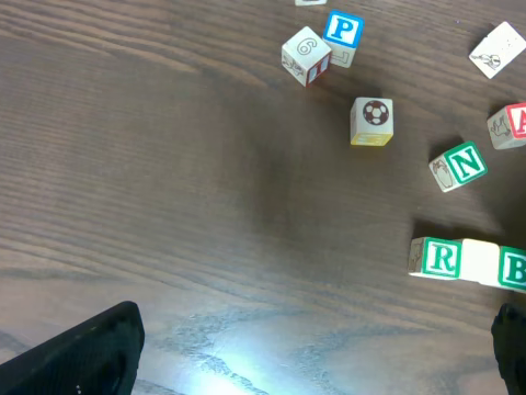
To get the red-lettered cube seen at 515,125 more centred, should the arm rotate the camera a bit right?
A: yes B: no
A
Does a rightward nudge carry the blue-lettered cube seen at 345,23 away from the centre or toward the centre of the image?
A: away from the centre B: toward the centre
A
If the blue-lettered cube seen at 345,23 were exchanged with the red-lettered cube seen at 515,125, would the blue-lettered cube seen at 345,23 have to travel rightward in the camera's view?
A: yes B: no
A
